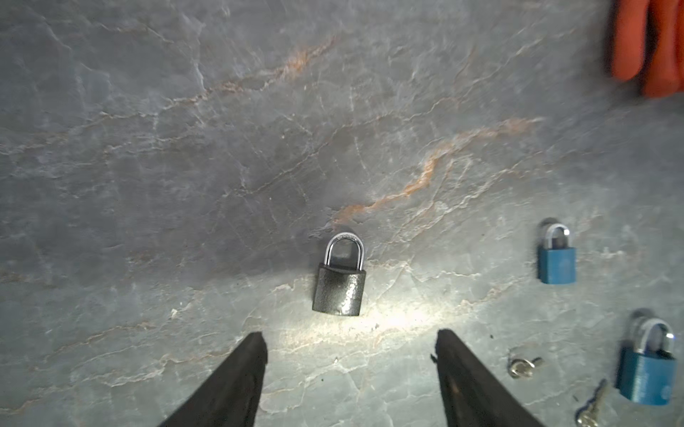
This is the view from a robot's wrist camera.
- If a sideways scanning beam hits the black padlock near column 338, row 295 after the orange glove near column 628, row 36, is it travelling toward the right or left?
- left
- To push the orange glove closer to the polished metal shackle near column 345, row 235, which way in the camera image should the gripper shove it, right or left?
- left
